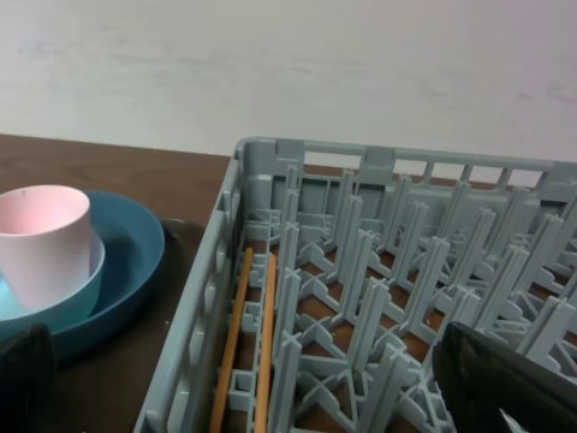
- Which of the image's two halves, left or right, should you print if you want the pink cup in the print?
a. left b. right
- a.
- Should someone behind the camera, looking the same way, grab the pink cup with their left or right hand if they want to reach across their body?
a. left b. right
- b.
